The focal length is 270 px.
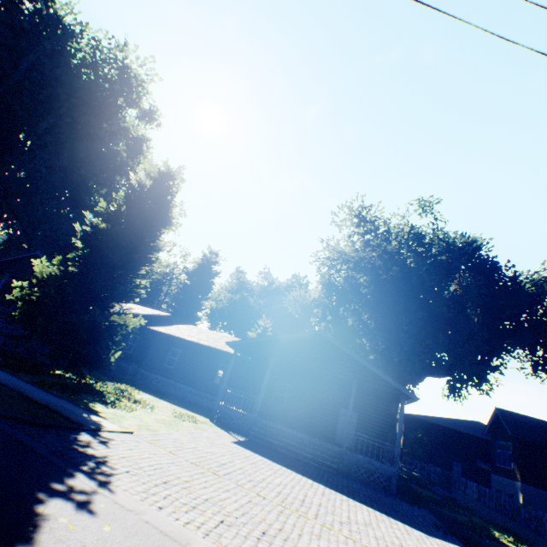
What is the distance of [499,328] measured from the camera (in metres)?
30.5

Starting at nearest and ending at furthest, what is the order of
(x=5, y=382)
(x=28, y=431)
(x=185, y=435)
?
(x=28, y=431) → (x=5, y=382) → (x=185, y=435)

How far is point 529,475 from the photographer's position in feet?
72.8

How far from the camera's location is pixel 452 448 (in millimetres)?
41781

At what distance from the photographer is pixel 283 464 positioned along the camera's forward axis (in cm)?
1118

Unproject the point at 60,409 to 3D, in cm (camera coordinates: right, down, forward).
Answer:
(-593, 379, 761)

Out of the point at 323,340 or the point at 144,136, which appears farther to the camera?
the point at 144,136

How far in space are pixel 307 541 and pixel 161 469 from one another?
3.27 m

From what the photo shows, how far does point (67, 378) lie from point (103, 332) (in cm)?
271

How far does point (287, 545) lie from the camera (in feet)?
15.0

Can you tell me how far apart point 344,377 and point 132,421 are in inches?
425

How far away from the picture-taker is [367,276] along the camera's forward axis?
2933 cm

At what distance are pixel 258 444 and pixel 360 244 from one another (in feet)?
83.0

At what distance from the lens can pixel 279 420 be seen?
19.7 meters

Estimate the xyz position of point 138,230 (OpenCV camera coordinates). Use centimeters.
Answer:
(-733, -235, 1489)

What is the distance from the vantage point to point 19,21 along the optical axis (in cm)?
2109

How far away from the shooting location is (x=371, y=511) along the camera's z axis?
879 centimetres

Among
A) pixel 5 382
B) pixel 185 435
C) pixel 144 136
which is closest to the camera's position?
pixel 5 382

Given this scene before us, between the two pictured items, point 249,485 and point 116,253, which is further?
point 116,253

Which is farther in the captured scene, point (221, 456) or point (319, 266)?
point (319, 266)

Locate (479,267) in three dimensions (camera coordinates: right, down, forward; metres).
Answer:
(22.28, -0.60, 29.64)

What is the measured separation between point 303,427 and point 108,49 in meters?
49.2

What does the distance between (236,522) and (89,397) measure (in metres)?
9.23
